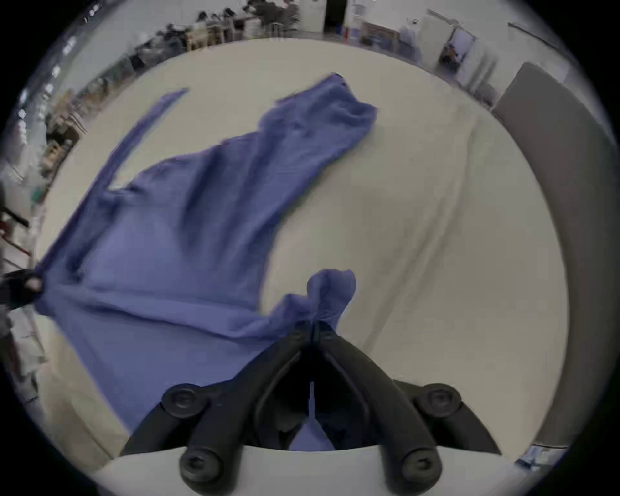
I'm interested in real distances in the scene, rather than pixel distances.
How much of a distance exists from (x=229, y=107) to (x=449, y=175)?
33.0 cm

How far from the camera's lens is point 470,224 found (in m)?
0.174

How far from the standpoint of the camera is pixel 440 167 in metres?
0.193

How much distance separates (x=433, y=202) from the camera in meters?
0.182

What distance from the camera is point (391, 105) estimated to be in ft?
0.769

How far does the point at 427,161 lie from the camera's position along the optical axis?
0.192 meters

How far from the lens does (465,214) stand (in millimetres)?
179

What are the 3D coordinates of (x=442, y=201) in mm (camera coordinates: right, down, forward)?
(162, -57, 182)

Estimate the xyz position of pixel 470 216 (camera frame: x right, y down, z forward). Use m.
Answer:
(0.209, -0.042, 0.176)

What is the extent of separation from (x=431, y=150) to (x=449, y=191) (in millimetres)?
68

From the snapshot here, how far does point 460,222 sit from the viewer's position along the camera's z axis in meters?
0.178

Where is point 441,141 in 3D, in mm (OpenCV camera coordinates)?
(216, -175, 216)

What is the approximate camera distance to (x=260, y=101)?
0.690 feet

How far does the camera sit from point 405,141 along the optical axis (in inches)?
7.86
